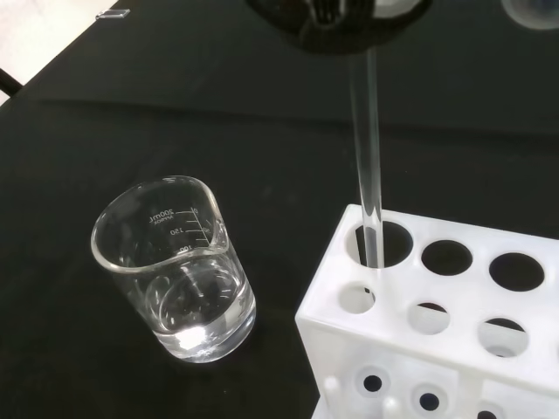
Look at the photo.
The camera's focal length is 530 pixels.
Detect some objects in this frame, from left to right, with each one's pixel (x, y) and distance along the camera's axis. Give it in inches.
clear plastic piece: [106, 14], 28.2 in
clear glass beaker: [165, 243], 12.9 in
white test tube rack: [404, 340], 8.4 in

